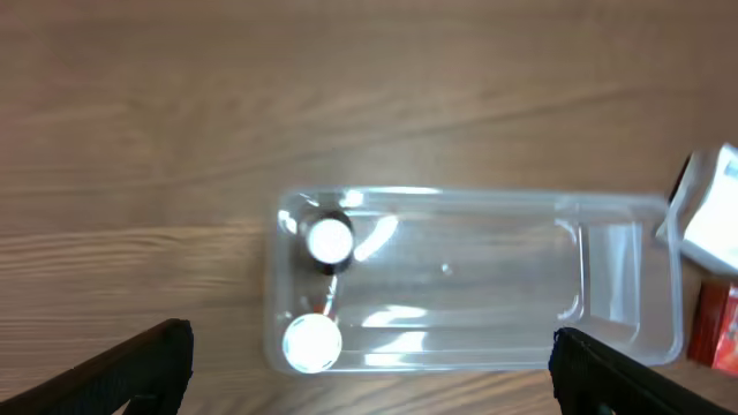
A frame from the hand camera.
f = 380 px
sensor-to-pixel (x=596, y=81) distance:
416mm
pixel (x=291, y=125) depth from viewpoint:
372mm
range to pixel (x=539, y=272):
387mm
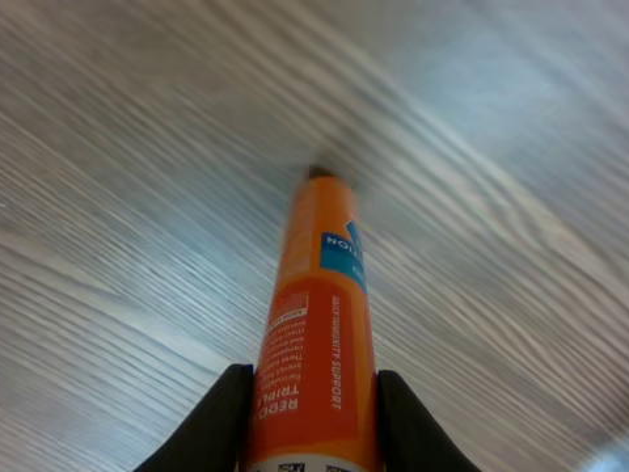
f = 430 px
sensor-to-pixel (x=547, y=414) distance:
230mm
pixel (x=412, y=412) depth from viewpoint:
72mm
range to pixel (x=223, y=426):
67mm
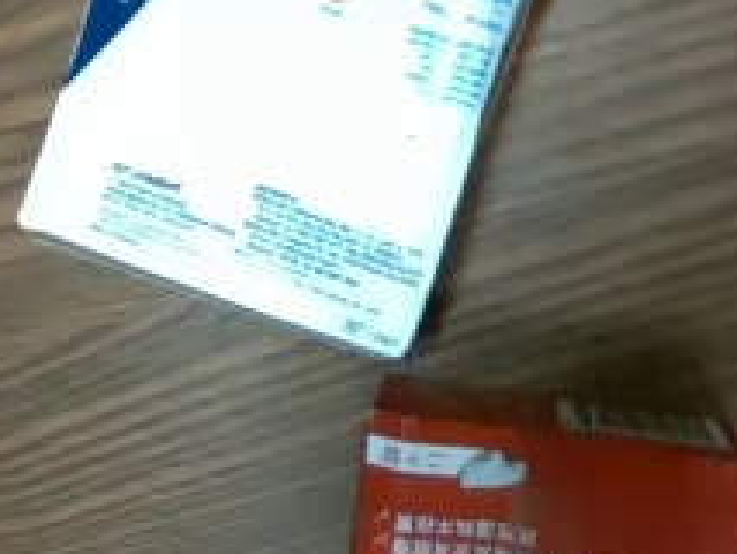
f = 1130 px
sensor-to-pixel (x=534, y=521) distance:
220mm
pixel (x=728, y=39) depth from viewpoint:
238mm
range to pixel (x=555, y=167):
243mm
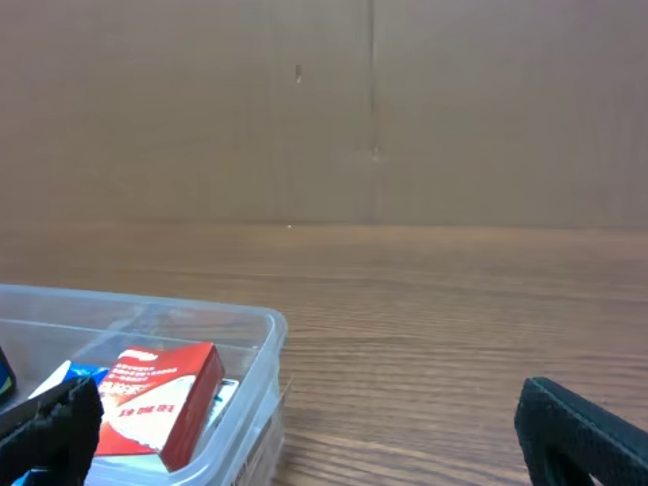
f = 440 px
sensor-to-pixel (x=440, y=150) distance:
586mm
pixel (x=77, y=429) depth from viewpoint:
85mm
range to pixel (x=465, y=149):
578mm
